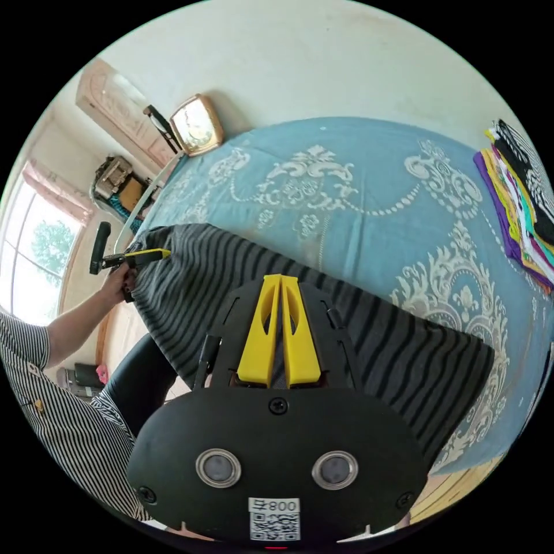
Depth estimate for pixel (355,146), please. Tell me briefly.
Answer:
About 39.6 centimetres from the camera.
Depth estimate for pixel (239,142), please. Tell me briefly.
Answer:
About 69.3 centimetres from the camera.
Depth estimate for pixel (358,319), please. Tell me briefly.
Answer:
About 23.7 centimetres from the camera.
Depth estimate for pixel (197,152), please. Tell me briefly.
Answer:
About 86.9 centimetres from the camera.
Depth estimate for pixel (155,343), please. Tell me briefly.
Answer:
About 42.9 centimetres from the camera.
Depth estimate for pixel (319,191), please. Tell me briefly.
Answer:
About 38.7 centimetres from the camera.
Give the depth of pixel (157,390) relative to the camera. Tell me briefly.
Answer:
38.1 centimetres from the camera.
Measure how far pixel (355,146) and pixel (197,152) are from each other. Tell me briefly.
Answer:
Approximately 109.7 centimetres.
